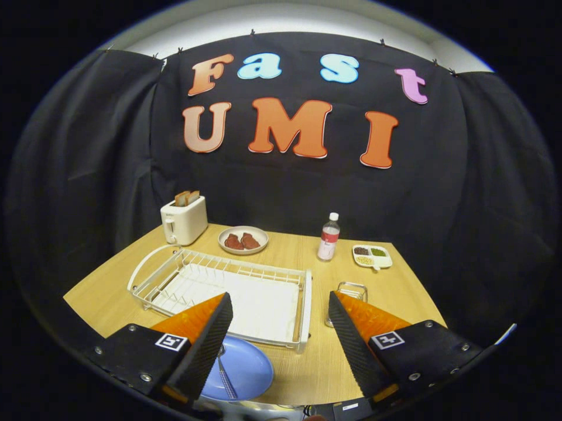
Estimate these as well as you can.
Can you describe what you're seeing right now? I see a wooden table with a toaster, a dish rack, a bottle and some dishes on it, in front of a black curtain with large letters on it, and my gripper's two fingers in the foreground.
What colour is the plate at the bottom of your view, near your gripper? Blue
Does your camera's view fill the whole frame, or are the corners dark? The corners are dark, as the wide-angle view is rounded at the edges.
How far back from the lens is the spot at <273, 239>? 0.75 m.
